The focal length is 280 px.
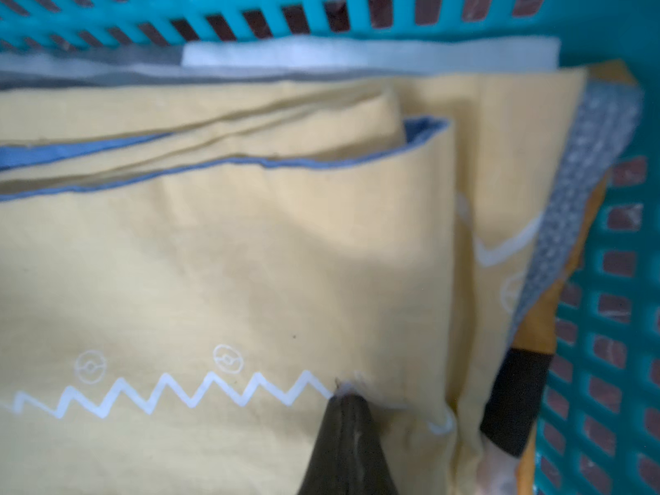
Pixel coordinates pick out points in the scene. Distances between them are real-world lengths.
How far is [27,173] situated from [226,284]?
0.07 meters

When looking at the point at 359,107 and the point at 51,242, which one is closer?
the point at 359,107

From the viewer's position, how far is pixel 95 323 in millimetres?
103

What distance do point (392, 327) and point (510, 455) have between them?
54mm

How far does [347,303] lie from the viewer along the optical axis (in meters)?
0.08

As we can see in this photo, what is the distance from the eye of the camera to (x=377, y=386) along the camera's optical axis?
0.275ft

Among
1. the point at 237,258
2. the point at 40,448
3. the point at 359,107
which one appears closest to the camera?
the point at 359,107

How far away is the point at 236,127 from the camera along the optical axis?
0.07m

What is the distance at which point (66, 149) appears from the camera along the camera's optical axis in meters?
0.09

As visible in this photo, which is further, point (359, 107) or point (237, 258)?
point (237, 258)

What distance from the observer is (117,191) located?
0.08 m

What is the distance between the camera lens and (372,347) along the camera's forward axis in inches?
3.24

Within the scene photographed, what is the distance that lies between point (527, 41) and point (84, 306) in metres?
0.15

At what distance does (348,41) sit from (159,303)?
9.7 cm

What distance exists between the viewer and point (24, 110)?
8.8 centimetres

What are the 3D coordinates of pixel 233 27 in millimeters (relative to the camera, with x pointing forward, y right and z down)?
(92, -31, -66)

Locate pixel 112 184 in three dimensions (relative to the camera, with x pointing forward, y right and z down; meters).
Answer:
(0.085, -0.063, -0.017)

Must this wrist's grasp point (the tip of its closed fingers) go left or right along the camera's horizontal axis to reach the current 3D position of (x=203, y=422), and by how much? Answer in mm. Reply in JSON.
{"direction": "left", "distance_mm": 52}

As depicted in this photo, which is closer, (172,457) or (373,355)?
(373,355)

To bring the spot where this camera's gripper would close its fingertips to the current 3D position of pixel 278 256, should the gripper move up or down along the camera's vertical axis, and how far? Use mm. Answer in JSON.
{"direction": "up", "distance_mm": 48}

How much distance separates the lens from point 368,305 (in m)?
0.08

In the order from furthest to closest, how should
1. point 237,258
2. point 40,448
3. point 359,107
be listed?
point 40,448, point 237,258, point 359,107

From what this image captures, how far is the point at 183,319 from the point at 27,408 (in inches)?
2.87

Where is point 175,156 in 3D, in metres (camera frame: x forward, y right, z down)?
(0.080, -0.042, -0.023)

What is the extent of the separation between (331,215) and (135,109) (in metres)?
0.06

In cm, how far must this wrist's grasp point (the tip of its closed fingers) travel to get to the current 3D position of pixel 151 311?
7.4

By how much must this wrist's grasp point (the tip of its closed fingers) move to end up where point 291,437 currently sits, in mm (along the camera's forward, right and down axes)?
(1, -20, 10)
